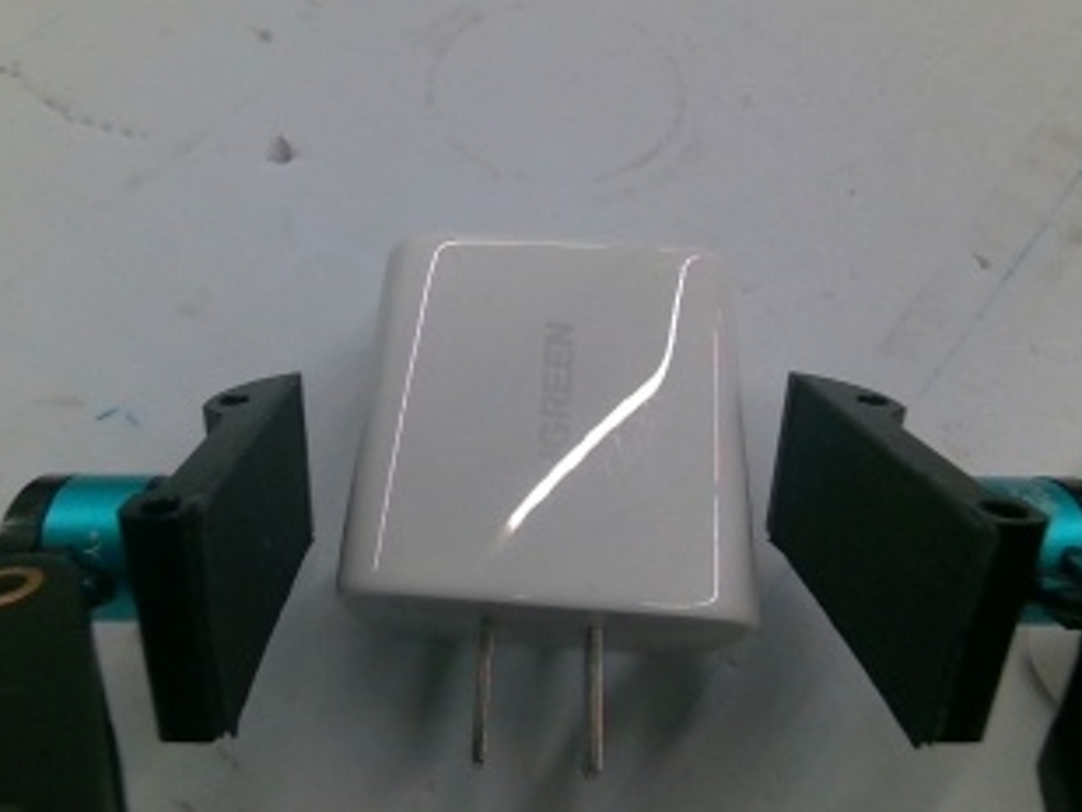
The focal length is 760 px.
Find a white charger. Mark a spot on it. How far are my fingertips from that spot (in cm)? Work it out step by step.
Where the fingertips would meet: at (541, 470), depth ≈ 11.4 cm
White charger: at (541, 449), depth ≈ 8.7 cm
Ahead = object depth - fingertip depth = 8.7 - 11.4 = -2.7 cm
Right of the fingertips ≈ -0.2 cm
Down from the fingertips ≈ -0.4 cm
Distance = √(ahead² + right² + down²) = √((-2.7)² + (-0.2)² + (-0.4)²) = 2.7 cm
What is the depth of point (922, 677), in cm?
6.8
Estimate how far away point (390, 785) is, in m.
0.098
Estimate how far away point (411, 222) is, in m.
0.136
